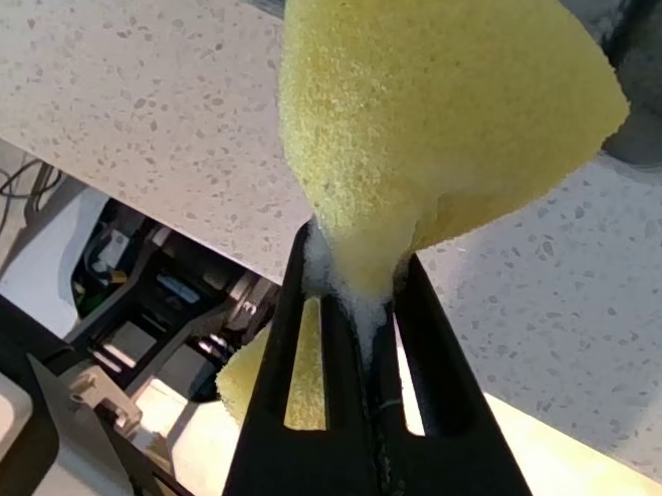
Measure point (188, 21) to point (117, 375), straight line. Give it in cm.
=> 68.1cm
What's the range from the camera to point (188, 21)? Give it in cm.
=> 25.3cm
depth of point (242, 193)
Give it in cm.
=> 26.6cm
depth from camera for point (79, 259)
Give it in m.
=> 1.039m
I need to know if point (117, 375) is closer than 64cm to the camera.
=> No
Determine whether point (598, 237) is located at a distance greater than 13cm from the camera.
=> Yes
